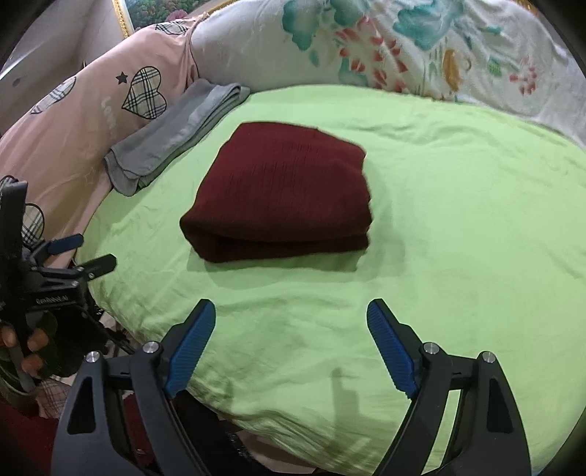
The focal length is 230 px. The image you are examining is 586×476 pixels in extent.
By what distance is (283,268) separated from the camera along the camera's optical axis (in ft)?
0.836

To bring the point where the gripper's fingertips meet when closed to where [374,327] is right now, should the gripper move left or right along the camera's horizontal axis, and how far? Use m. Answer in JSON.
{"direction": "right", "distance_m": 0.044}

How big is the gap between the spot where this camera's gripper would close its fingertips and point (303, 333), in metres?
0.091

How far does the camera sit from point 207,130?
57.8 cm

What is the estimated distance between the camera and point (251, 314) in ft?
0.739

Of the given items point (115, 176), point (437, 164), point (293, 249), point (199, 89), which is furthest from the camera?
point (199, 89)

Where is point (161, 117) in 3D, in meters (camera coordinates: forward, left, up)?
(0.622, 0.454, 0.441)

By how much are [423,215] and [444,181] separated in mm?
92

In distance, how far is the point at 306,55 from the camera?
478 millimetres

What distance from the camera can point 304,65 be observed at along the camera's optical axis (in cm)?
50.5

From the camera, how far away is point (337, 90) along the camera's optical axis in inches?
19.79

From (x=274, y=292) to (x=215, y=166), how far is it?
189 mm

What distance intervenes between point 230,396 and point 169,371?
0.521 feet

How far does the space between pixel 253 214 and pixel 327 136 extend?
21.1cm

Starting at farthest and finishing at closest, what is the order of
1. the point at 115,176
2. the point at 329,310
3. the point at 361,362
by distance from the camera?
1. the point at 115,176
2. the point at 329,310
3. the point at 361,362

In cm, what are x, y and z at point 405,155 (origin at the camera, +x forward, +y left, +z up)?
(34.5, -20.7, 15.4)

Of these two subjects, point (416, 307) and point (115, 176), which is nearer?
point (416, 307)

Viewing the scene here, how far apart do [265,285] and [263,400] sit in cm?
12.4

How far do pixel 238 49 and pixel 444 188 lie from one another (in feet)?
2.354

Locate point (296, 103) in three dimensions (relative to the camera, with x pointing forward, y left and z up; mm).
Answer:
(518, -20, 367)

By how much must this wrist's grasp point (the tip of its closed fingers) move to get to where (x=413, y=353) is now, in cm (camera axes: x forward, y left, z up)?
(-5.8, -4.8, -0.7)

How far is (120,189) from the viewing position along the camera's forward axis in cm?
50.4

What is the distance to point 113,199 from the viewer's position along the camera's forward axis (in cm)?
49.5

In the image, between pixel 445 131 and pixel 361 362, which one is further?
pixel 445 131

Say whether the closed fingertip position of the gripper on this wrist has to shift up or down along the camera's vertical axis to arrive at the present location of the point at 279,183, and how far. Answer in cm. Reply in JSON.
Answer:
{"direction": "up", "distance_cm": 10.0}

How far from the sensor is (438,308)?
0.168m

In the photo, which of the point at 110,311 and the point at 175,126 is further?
the point at 175,126
